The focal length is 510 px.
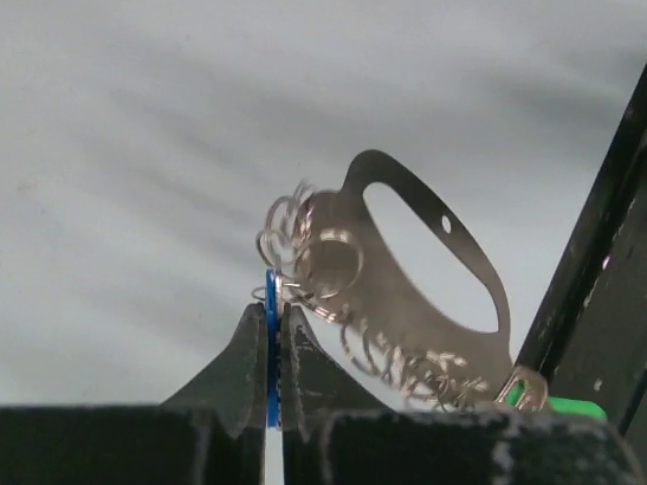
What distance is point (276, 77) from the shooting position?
421 millimetres

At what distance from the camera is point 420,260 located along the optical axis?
0.405 m

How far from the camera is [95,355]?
40.9 cm

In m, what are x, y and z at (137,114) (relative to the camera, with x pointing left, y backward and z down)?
(0.159, -0.424, -0.110)

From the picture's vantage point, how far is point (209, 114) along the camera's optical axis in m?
0.421

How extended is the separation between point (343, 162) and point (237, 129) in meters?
0.093

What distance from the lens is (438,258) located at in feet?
1.327

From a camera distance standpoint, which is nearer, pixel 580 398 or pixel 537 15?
pixel 580 398

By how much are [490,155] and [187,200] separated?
0.245 meters

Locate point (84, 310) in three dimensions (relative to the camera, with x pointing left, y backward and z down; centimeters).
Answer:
(20.1, -41.2, 5.7)

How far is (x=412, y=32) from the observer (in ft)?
1.377

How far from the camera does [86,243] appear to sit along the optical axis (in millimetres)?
417

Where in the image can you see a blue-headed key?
(270, 364)

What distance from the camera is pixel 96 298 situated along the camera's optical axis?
16.24 inches

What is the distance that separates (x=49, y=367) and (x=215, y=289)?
0.520 feet

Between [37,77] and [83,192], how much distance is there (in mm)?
114

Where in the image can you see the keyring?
(388, 295)
